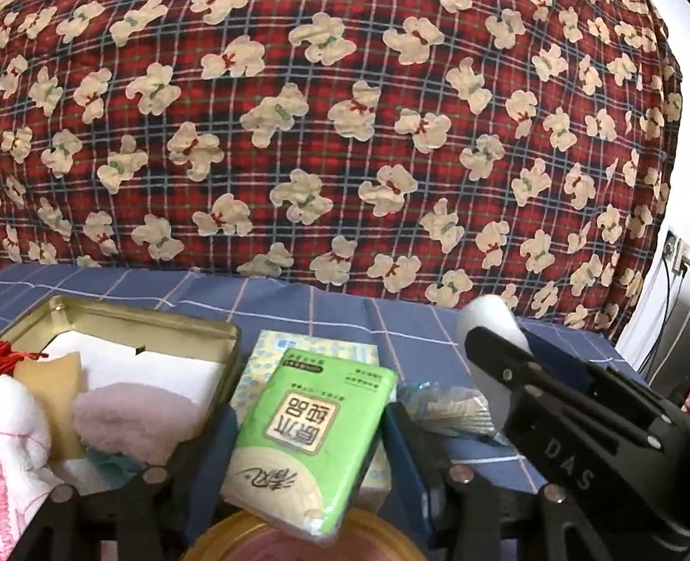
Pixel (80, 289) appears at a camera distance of 33.5 cm.
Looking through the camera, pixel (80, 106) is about 28.9 cm away.
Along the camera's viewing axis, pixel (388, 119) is 37.7 cm out.
